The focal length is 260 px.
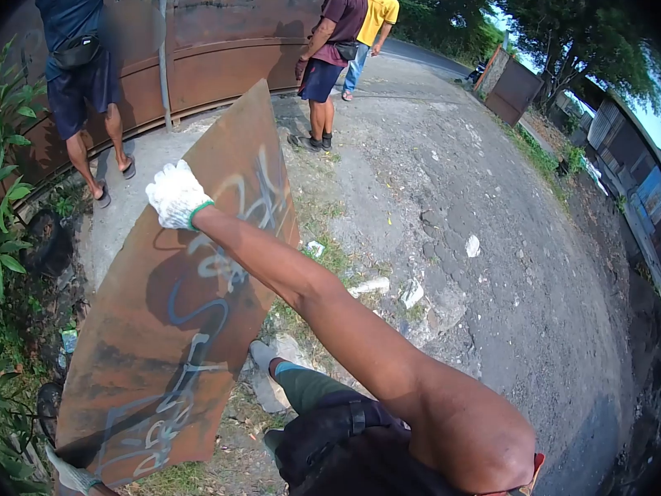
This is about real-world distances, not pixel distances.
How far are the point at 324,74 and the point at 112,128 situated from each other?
1.282 metres

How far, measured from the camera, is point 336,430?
15.26 inches

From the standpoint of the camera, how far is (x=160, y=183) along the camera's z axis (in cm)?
36.9

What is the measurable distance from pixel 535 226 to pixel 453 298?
2.098 meters

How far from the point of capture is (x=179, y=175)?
0.382m

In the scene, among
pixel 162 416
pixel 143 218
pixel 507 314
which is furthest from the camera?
pixel 507 314

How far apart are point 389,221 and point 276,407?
1.446 meters

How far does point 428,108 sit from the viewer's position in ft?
10.420

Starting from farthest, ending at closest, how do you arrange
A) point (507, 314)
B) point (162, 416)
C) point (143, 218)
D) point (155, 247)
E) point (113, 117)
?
1. point (507, 314)
2. point (113, 117)
3. point (162, 416)
4. point (155, 247)
5. point (143, 218)

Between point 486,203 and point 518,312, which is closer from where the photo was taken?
point 518,312

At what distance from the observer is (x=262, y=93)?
62.5 centimetres

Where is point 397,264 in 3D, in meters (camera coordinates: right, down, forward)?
(0.459, 0.113, 1.700)

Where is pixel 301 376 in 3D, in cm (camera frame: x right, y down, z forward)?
(-7.7, 35.2, 63.5)

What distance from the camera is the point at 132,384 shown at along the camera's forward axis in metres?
0.399

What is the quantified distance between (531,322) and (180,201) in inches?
107.66

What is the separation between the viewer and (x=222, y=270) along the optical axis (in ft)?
2.393

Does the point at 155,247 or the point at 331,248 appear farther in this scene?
the point at 331,248

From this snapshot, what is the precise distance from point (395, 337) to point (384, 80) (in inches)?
158.85

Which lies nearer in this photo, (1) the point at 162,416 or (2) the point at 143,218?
(2) the point at 143,218

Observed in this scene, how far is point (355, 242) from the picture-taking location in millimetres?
1666

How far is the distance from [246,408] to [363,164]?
1.952 m

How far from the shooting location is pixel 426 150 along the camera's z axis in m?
2.498

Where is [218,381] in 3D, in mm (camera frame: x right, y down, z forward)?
(-472, 565, 904)
